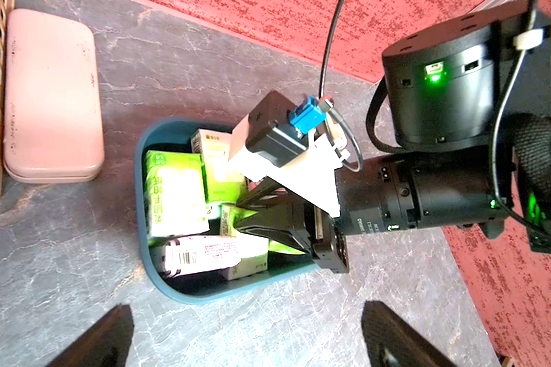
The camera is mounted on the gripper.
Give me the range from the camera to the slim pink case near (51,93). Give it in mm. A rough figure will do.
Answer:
roughly 221 mm
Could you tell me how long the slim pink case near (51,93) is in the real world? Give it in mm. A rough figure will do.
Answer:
roughly 165 mm
